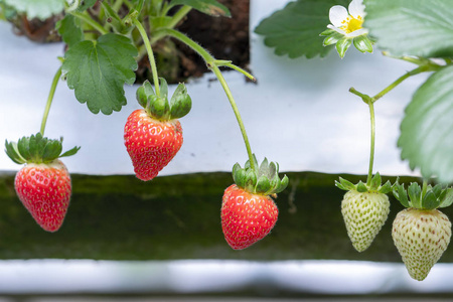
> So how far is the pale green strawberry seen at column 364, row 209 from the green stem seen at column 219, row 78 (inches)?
4.1
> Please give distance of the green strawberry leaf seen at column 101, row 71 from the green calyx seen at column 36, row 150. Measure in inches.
2.1
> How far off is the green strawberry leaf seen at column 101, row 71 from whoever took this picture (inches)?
19.6
